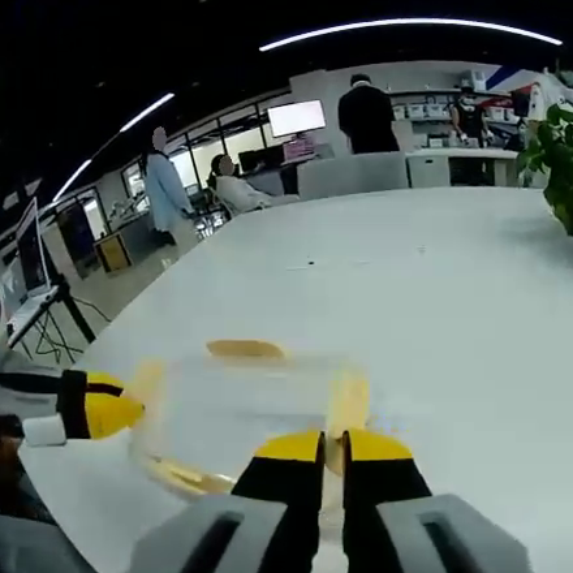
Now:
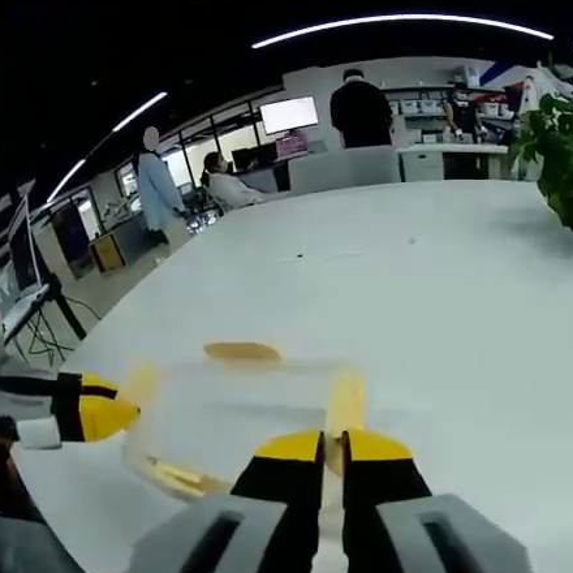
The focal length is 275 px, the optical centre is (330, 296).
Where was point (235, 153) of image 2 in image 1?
[241, 155]
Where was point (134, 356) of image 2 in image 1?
[144, 358]
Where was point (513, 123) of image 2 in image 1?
[519, 127]
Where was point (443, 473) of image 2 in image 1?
[444, 473]
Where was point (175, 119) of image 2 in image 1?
[182, 120]
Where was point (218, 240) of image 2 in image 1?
[226, 243]
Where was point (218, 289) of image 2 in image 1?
[228, 294]
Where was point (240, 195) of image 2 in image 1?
[247, 198]
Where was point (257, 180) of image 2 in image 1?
[264, 182]
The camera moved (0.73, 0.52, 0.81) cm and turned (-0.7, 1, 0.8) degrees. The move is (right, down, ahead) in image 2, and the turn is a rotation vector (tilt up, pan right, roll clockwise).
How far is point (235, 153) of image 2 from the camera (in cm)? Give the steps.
In image 1: (241, 155)
Lens distortion: too large to triangulate
Depth ≈ 424.7 cm
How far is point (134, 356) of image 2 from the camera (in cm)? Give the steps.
In image 1: (144, 358)
Lens distortion: too large to triangulate
Depth ≈ 34.5 cm
